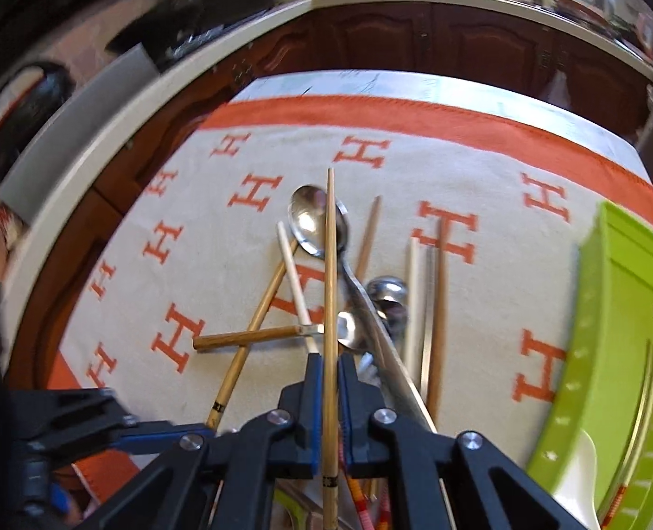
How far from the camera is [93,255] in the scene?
0.34 meters

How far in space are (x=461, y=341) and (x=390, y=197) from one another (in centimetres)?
12.2

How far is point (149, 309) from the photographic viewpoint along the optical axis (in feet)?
0.73

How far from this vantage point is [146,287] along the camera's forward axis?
23.6 cm

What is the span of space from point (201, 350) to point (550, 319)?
24.7 cm

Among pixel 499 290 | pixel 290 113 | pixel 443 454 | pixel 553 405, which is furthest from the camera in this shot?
pixel 290 113

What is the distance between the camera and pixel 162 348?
0.20 m

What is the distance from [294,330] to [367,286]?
0.180 feet

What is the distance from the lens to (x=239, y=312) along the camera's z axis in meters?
0.20

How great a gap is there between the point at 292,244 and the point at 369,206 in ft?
0.22

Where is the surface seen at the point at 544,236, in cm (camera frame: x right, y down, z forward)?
(16.6, -2.6, 17.0)

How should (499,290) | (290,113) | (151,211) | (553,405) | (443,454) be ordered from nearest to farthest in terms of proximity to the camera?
(443,454)
(553,405)
(499,290)
(151,211)
(290,113)

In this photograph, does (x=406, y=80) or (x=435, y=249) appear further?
(x=406, y=80)

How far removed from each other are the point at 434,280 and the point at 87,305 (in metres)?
0.37

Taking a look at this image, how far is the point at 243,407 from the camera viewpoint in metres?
0.16

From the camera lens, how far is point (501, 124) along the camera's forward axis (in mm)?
240

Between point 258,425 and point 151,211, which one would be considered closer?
point 258,425

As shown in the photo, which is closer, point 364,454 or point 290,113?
point 364,454

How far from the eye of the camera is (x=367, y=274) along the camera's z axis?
7.41 inches

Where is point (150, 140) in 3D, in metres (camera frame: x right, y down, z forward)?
(-0.301, -0.221, 0.386)

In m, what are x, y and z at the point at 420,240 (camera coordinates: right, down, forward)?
(0.066, -0.018, 0.192)

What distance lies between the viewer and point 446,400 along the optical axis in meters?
0.14

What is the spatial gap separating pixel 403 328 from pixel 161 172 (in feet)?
1.24
